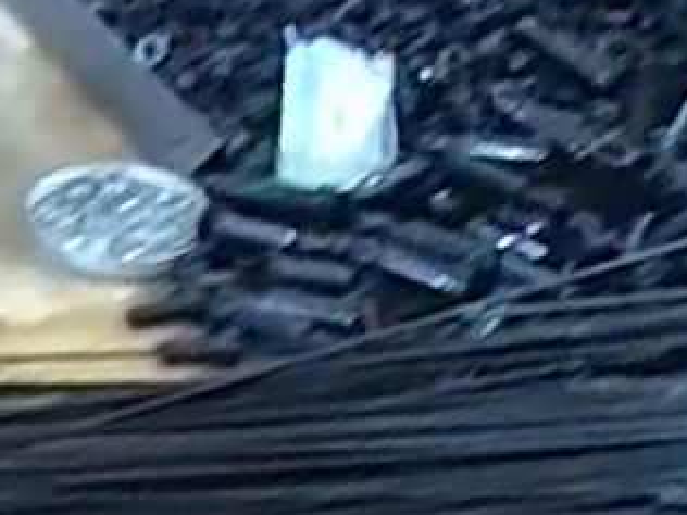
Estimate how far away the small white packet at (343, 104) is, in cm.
82.6
